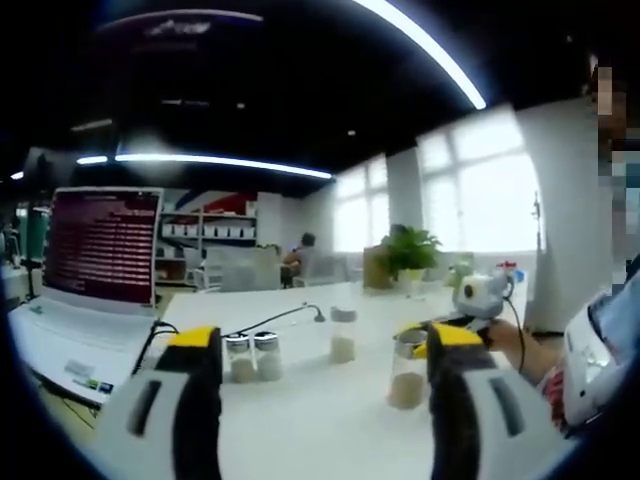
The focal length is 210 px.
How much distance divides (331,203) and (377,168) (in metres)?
1.517

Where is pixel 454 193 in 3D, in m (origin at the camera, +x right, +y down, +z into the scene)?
(1.669, -0.573, 2.306)

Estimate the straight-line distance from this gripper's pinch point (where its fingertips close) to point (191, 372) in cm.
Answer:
8.4

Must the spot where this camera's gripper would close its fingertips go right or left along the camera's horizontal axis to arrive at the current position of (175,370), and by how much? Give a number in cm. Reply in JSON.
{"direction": "left", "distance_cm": 6.0}

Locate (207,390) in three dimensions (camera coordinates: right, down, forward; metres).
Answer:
(-0.052, 0.067, 0.062)

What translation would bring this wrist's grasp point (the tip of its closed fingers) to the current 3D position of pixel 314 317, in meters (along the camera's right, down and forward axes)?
(-0.037, 0.223, 0.554)

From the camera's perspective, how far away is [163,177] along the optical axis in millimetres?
3942

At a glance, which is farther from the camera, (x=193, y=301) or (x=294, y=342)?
(x=193, y=301)

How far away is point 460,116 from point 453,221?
1.506 metres

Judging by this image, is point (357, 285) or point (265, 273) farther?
point (265, 273)

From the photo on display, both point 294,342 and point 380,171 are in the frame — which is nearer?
point 294,342

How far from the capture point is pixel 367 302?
926 millimetres

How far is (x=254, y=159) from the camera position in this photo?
145.54 inches

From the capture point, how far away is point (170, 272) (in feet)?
12.803

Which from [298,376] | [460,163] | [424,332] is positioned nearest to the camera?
[424,332]

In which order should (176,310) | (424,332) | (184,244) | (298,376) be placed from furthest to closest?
1. (184,244)
2. (176,310)
3. (298,376)
4. (424,332)

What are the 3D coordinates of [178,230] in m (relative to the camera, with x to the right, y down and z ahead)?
(-3.520, -0.168, 4.076)

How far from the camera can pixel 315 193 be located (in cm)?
541.1

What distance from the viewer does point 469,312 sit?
0.855ft

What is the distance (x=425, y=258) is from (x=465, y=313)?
2.780 ft

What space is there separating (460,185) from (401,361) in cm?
269.9

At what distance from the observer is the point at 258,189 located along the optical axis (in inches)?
206.54

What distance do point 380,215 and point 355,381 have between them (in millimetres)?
3402

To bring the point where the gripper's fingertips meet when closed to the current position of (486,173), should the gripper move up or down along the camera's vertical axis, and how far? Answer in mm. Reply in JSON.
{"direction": "up", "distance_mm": 828}

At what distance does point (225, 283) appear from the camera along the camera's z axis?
1511 mm

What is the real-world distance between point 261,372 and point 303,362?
0.110 meters

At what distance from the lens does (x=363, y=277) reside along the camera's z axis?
53.50 inches
